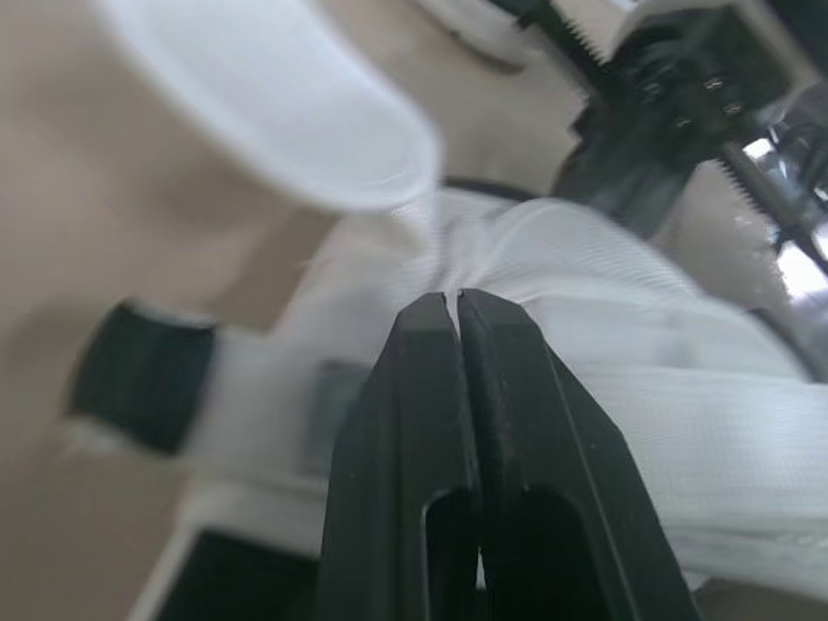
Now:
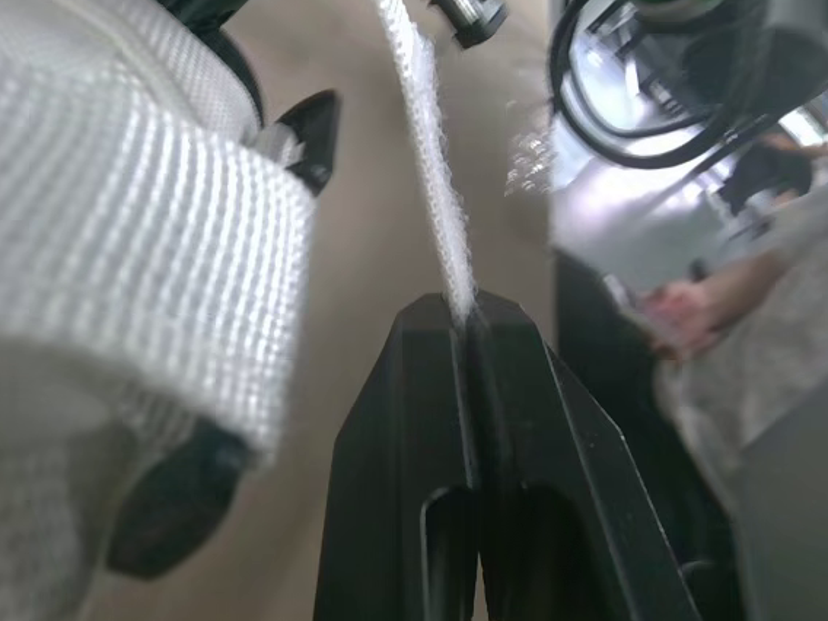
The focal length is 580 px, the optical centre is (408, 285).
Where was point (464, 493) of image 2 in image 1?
on the gripper
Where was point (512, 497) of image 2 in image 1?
on the gripper
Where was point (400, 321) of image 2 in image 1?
on the gripper
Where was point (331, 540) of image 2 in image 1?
on the gripper
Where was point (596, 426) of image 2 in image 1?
on the gripper
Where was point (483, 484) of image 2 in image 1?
on the gripper
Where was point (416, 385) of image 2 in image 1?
on the gripper
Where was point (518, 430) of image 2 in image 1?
on the gripper
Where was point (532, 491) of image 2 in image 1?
on the gripper
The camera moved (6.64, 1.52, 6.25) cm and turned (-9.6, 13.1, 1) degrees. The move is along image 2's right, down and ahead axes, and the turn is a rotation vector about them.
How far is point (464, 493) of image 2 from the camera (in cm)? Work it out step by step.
Same point in image 1: it moves with the camera, so can't triangulate
Depth ≈ 5.7 cm
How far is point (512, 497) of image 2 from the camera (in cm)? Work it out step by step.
Same point in image 1: it moves with the camera, so can't triangulate
Depth ≈ 5.7 cm
